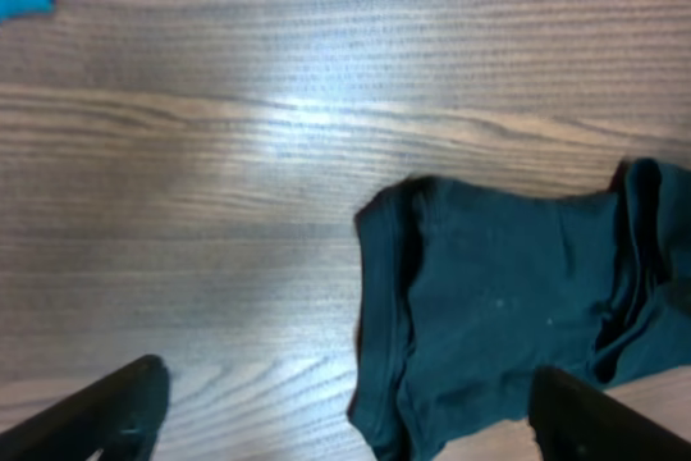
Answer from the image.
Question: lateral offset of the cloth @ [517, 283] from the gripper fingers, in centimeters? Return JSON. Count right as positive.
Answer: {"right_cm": 11.4}

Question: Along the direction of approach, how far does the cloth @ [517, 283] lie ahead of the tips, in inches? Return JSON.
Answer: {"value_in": 6.7}

